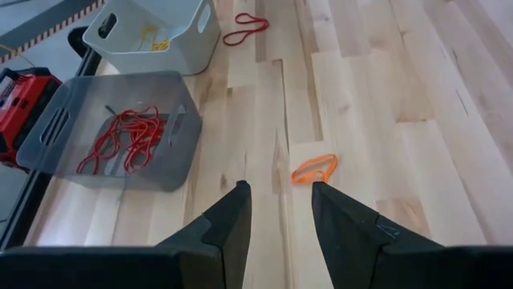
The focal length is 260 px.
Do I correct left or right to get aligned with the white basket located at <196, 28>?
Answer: left
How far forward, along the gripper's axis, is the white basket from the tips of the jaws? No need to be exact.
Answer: approx. 13 inches
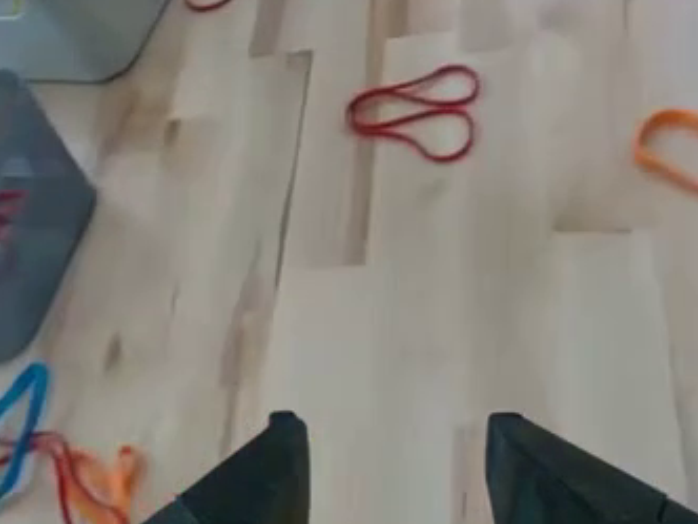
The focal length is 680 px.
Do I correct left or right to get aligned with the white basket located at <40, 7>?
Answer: left
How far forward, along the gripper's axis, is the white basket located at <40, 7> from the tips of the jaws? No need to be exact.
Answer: approx. 13 inches
